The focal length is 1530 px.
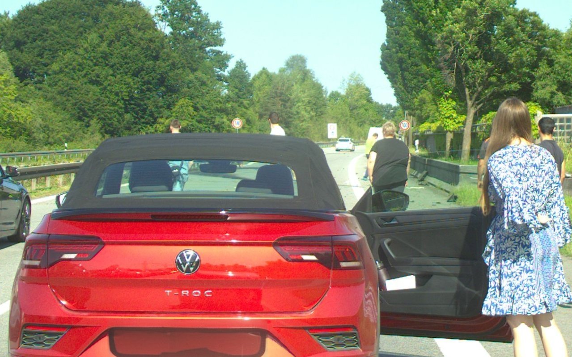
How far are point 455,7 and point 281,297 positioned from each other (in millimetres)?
57399

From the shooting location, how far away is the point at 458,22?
63.3m

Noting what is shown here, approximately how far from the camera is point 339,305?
271 inches

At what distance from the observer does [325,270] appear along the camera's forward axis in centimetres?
685

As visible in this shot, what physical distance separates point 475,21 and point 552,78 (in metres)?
3.39

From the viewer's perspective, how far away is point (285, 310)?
271 inches

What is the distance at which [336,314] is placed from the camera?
22.6 ft

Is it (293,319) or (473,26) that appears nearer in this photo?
(293,319)

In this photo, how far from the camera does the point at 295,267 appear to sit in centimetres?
690

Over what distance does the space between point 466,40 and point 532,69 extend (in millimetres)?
2679

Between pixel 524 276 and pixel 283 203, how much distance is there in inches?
60.2

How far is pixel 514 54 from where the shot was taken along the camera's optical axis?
52991mm

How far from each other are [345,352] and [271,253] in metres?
0.55

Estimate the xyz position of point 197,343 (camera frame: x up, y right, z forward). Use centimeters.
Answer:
(-73, -39, 683)

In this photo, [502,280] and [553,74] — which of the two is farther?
[553,74]

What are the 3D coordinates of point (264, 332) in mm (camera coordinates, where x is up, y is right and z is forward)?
(-674, -95, 6769)

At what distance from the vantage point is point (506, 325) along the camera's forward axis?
27.2ft

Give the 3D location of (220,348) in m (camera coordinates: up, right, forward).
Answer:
(-0.75, -0.29, 6.81)

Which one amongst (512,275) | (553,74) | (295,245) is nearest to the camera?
(295,245)

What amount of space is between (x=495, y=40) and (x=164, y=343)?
4894 centimetres

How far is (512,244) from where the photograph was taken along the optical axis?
26.3 ft

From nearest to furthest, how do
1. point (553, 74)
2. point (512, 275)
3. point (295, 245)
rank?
point (295, 245), point (512, 275), point (553, 74)

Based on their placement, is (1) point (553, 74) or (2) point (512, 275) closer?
(2) point (512, 275)
